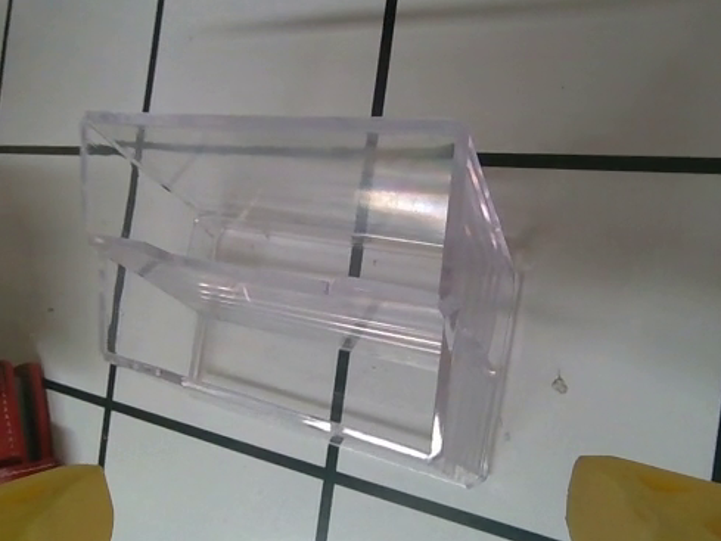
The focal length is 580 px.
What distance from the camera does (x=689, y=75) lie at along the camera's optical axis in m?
0.15

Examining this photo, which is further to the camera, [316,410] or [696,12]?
[316,410]

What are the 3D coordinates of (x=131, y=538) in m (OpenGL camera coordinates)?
(-0.087, -0.102, -0.213)

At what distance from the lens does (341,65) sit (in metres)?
0.19

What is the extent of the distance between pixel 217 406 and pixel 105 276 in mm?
70

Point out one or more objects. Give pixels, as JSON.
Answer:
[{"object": "clear plastic box", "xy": [295, 294]}]

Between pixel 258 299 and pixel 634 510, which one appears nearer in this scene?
pixel 634 510

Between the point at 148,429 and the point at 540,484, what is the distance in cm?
14.0

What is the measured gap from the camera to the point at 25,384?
0.763ft

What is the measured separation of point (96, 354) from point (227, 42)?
131mm

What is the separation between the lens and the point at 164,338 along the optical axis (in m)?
0.21

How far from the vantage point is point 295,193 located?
19.2 centimetres

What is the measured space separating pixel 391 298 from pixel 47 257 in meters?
0.16

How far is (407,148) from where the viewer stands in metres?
0.18

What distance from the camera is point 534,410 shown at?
0.16 metres

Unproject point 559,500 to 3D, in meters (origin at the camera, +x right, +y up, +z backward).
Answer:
(0.051, -0.060, -0.153)

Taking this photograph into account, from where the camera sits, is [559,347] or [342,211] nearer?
[559,347]

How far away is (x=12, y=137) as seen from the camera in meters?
0.26
